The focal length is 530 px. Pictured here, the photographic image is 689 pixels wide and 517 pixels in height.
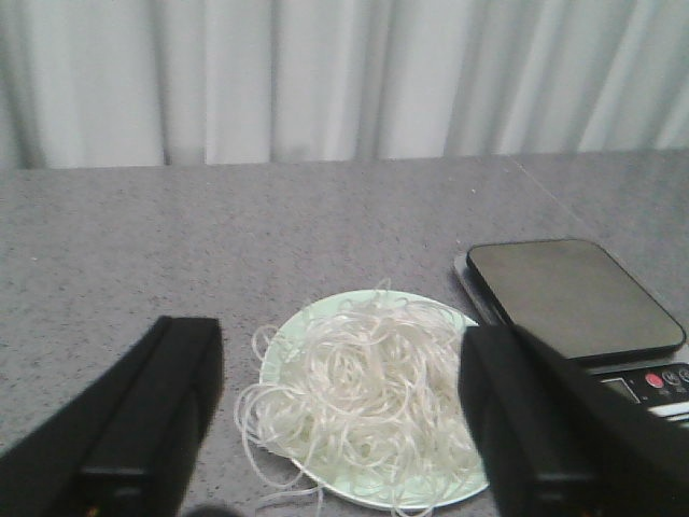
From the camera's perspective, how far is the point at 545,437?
8.0 centimetres

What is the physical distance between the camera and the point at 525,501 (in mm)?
76

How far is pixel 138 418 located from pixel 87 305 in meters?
0.40

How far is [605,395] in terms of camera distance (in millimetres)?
80

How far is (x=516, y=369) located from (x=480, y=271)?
0.37 meters

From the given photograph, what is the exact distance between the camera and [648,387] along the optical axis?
0.38 m

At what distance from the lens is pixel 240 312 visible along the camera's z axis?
444 millimetres

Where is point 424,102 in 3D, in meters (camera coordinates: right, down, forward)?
(0.103, -0.172, 0.689)

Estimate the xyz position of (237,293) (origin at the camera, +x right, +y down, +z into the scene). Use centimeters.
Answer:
(-9.5, 5.2, 46.4)

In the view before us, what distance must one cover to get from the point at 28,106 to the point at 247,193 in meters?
0.27

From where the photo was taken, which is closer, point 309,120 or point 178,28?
point 178,28

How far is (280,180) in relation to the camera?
0.64 meters

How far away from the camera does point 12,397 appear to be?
36.1 cm

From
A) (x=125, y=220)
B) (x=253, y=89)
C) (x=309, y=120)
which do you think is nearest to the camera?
(x=125, y=220)

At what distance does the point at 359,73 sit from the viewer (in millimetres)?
643

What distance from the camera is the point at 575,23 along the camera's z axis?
68.7 cm

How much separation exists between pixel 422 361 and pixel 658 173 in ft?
1.88

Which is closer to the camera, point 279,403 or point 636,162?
point 279,403

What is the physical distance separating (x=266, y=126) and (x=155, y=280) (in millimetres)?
267

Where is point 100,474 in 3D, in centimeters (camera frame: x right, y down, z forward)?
(-3.2, 3.2, 7.0)

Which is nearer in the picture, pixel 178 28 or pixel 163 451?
pixel 163 451

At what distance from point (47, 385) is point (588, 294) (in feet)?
1.37

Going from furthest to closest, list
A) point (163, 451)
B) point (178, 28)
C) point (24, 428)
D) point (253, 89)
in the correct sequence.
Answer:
point (253, 89) > point (178, 28) > point (24, 428) > point (163, 451)
